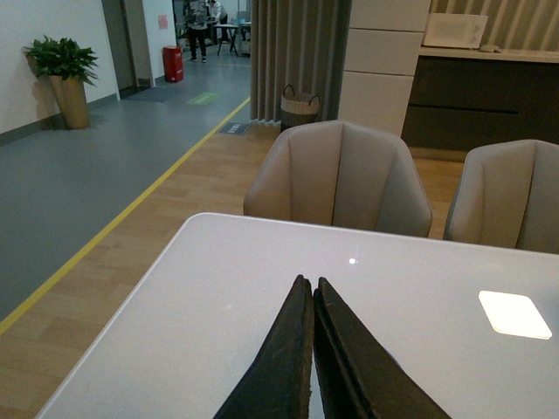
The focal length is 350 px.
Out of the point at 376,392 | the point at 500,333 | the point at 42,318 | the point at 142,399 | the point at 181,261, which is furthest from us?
the point at 42,318

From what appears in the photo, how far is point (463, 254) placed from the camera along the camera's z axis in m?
0.731

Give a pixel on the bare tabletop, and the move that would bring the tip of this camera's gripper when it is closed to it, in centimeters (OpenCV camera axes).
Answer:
(419, 297), offset (23.9, 12.5, 51.2)

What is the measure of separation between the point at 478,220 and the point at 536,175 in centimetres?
18.0

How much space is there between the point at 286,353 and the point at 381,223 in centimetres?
89.9

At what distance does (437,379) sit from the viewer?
1.543ft

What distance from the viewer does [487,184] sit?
2.762 feet

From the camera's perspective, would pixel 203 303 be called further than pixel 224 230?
No

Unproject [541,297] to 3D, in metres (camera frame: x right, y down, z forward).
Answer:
(0.469, 0.148, 0.616)

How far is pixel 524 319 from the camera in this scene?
57.2 cm

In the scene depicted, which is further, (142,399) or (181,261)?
(181,261)

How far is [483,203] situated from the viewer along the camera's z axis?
2.779ft

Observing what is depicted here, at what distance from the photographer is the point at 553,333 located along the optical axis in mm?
545

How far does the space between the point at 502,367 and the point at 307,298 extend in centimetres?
54.4

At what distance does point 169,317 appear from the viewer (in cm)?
56.1

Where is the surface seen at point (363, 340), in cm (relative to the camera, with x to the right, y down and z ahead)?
(1.8, 2.7, 7.3)

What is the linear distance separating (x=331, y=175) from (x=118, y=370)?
64.5 cm

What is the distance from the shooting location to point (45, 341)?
1360 mm
